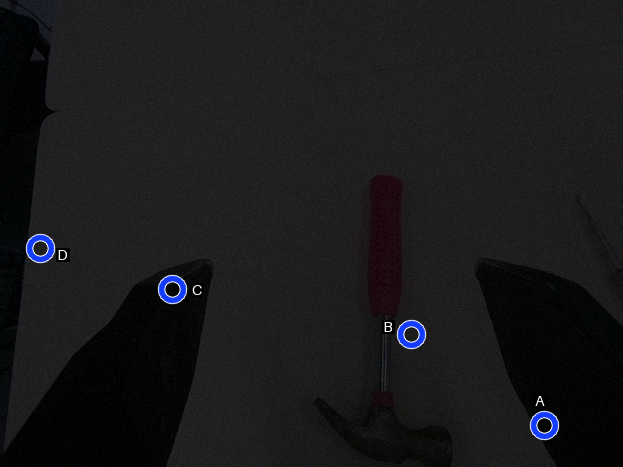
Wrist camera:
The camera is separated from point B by 23.4 centimeters.
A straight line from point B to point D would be 25.7 centimeters long.
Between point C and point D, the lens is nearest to point C.
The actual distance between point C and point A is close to 7.7 centimeters.
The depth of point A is 7.3 centimeters.
